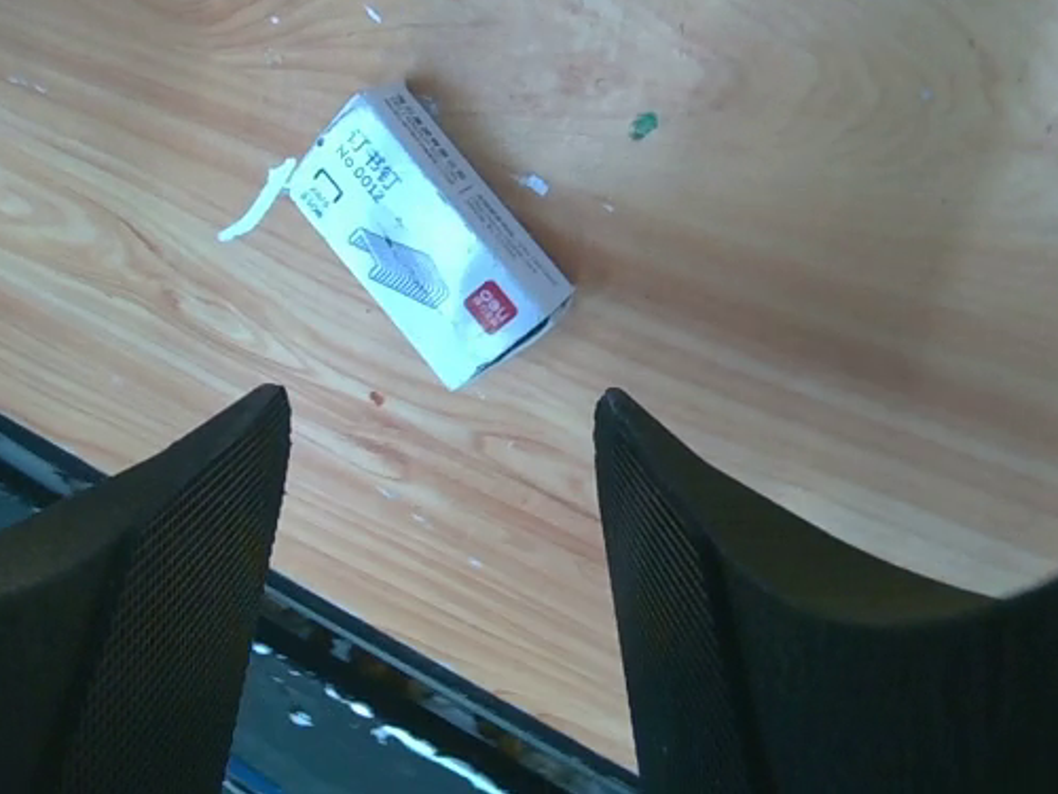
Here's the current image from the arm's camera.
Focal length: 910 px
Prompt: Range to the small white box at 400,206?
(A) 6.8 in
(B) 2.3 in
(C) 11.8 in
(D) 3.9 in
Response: (A) 6.8 in

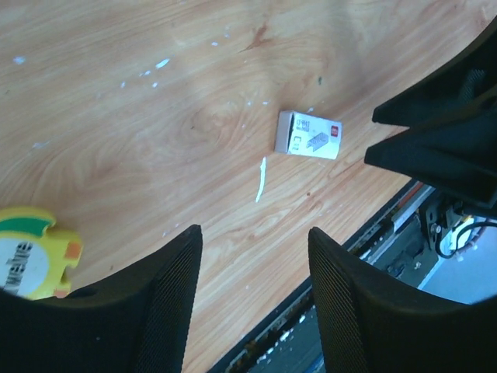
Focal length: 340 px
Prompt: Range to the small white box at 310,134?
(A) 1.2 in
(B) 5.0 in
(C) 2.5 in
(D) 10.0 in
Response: (D) 10.0 in

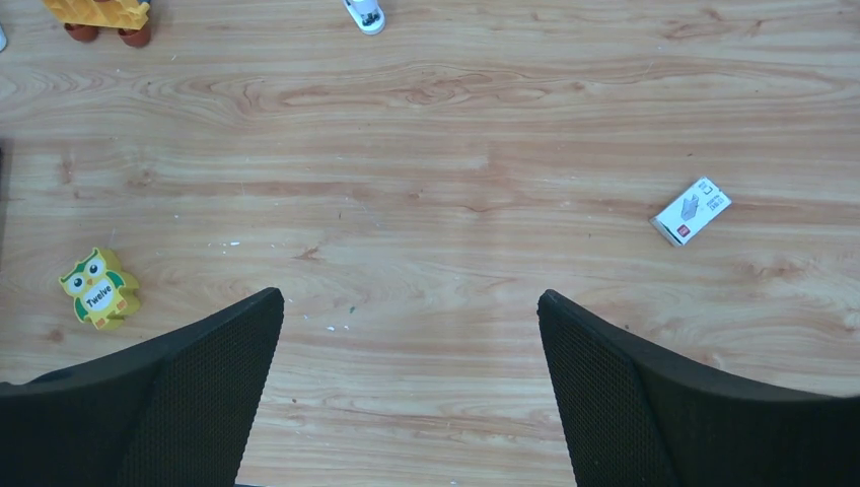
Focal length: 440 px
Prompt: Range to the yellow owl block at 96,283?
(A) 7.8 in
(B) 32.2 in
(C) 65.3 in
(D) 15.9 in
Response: (D) 15.9 in

